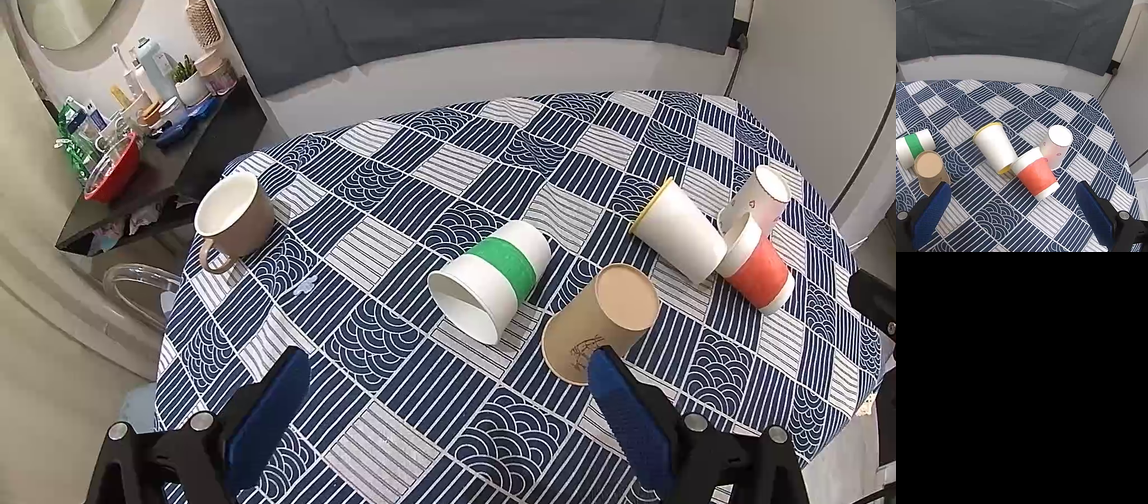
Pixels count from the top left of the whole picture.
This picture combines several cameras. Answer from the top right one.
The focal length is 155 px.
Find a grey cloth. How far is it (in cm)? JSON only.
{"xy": [1006, 17], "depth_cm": 49.4}
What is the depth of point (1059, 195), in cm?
31.0
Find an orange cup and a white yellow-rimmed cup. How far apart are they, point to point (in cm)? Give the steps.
Orange cup: at (1038, 176), depth ≈ 27.1 cm
White yellow-rimmed cup: at (995, 148), depth ≈ 29.9 cm
Offset across the image ≈ 9.3 cm
Depth offset = 29.9 − 27.1 = 2.8 cm
Total distance = √(offset across the image² + depth offset²) = √(9.3² + 2.8²) = 9.7 cm
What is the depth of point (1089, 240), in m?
0.247
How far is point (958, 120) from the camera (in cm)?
39.9
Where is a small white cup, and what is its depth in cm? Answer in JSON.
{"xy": [1055, 146], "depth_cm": 28.3}
